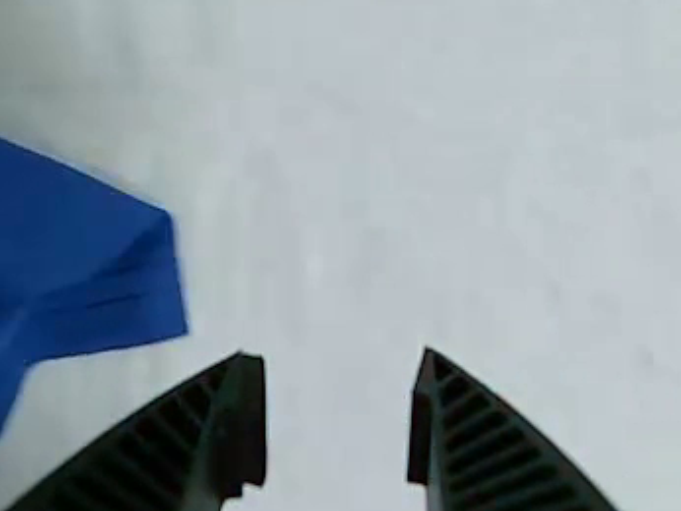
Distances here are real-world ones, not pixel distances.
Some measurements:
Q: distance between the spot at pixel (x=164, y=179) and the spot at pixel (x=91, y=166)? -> It's about 17 mm.
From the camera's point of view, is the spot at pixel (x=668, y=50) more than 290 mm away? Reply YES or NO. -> NO
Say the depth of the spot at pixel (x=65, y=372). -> About 215 mm from the camera.
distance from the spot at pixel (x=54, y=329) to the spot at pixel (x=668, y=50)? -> About 154 mm apart.
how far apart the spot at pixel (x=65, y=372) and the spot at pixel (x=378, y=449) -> Roughly 79 mm.
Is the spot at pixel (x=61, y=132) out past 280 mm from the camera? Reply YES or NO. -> NO
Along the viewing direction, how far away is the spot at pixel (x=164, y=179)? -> That's 206 mm.
